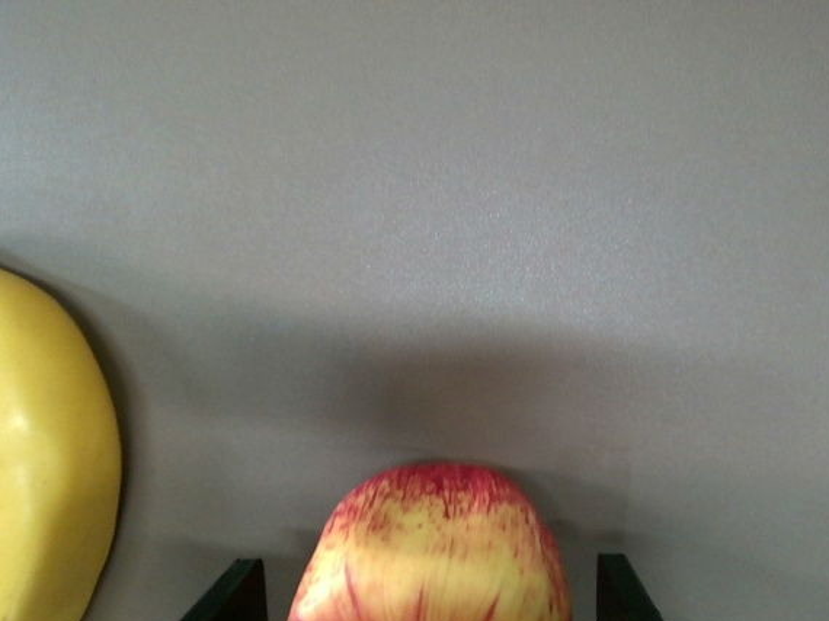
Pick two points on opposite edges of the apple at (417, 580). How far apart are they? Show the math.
True size ≈ 6.2 cm
Edge pixels: (301, 580), (565, 580)
Size in the image = 565 − 301 = 264 px
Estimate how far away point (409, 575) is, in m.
0.122
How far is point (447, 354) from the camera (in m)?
0.166
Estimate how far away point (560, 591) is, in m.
0.133
